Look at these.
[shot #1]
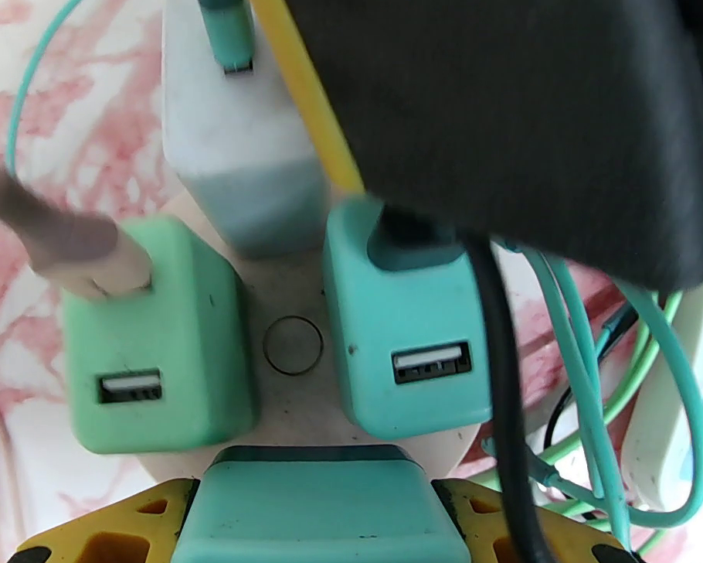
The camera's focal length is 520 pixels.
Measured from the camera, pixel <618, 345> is 16.2 centimeters away.
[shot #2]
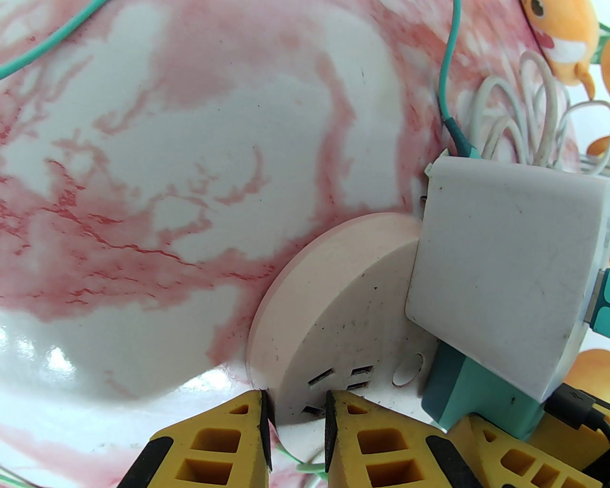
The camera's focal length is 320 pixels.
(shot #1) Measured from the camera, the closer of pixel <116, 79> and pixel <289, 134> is pixel <289, 134>.
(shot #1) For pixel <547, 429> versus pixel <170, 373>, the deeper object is pixel <547, 429>.
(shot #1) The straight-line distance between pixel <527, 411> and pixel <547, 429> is 1.1 centimeters.
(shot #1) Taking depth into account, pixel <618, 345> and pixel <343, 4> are 16.0 centimeters apart.
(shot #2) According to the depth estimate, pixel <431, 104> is 12.6 centimeters from the camera.
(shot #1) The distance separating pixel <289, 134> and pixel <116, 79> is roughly 11.9 centimeters.
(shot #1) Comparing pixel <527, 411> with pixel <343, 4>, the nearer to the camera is pixel <343, 4>.
